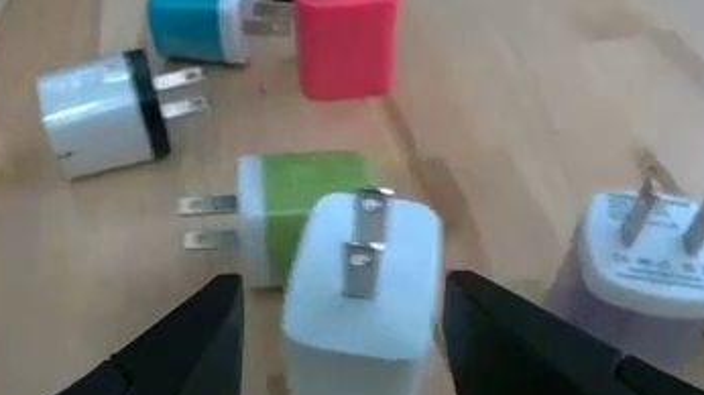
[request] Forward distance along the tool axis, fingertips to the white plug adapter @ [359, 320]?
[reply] 0.4 in
